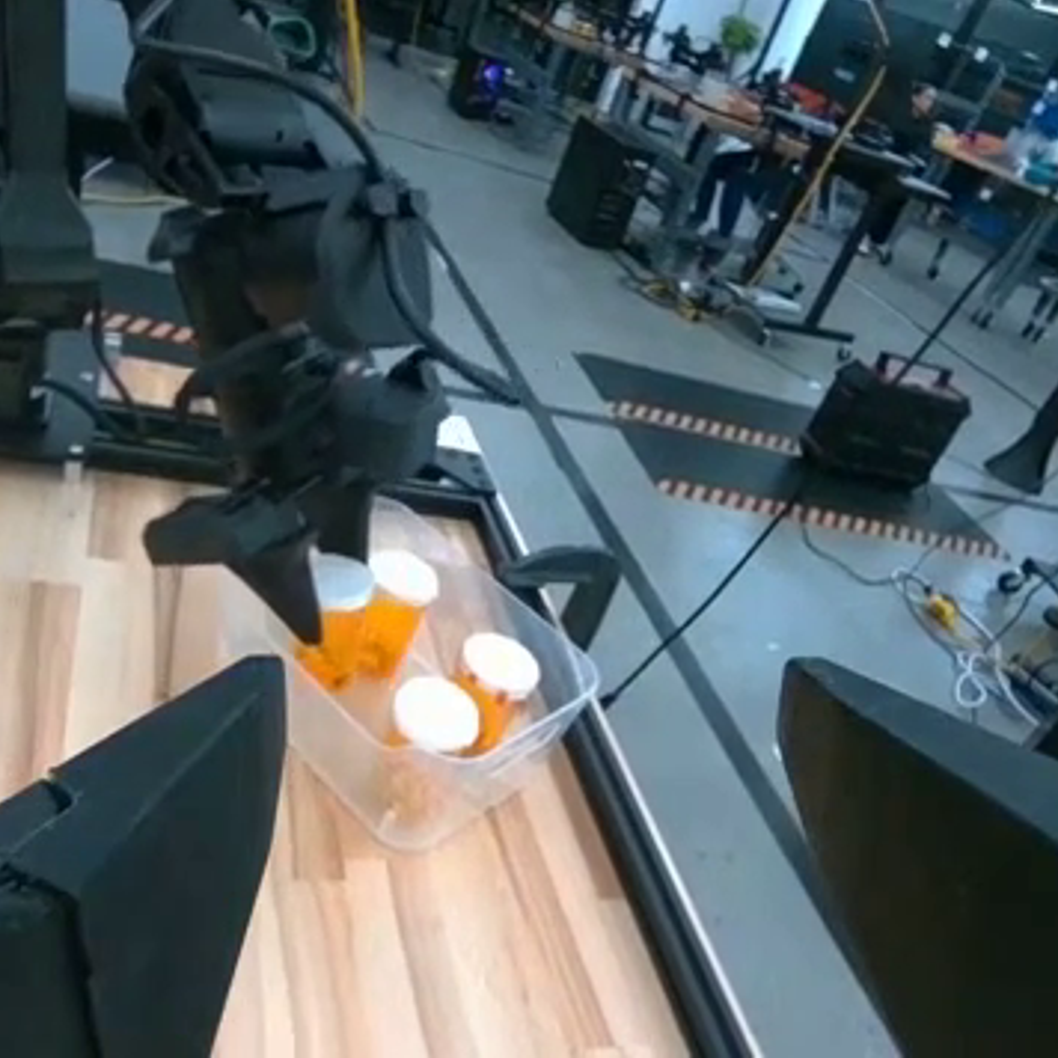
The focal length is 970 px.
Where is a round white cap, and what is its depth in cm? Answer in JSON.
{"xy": [438, 714], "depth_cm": 49.4}
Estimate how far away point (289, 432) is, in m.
0.464
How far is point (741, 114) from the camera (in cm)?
449.5
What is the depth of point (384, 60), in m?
6.579
